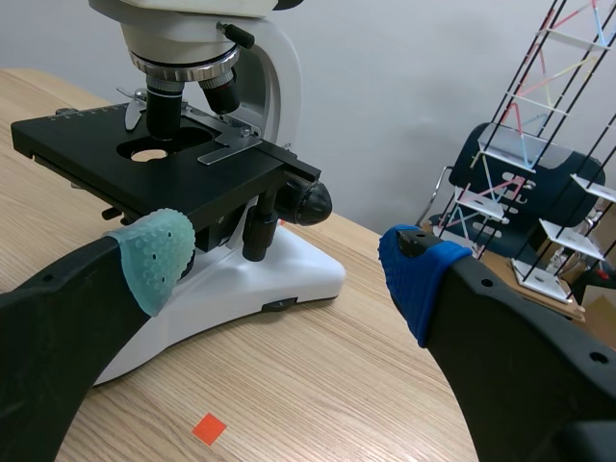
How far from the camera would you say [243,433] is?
11.88 inches

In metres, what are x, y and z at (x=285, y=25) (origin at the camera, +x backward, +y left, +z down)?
(-1.324, 0.102, -0.721)

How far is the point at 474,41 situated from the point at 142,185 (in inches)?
51.33

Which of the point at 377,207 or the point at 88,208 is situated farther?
the point at 377,207

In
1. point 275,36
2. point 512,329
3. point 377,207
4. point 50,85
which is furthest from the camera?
point 377,207

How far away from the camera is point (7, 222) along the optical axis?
412 millimetres

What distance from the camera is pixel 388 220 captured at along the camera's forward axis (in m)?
1.591

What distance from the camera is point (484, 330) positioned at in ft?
0.287

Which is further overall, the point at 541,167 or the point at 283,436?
the point at 541,167

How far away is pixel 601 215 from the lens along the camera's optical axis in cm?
135.5

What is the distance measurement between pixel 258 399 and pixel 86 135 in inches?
9.79

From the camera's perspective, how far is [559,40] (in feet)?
3.466

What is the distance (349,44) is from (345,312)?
1.130 metres

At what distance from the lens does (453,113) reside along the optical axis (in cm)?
133.2

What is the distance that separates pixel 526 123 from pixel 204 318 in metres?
1.176

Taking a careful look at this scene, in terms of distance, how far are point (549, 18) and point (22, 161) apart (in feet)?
4.176

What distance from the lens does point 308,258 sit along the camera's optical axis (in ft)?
1.402

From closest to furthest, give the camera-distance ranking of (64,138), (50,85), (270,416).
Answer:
(64,138) → (270,416) → (50,85)

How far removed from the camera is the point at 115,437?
273 mm

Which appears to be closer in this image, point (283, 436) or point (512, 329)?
point (512, 329)

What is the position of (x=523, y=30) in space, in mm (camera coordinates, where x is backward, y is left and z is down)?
(-1158, -651, -620)

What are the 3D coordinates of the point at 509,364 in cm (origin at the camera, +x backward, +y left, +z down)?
(-8.0, -4.2, 2.9)

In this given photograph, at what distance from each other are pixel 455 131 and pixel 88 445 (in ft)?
4.542
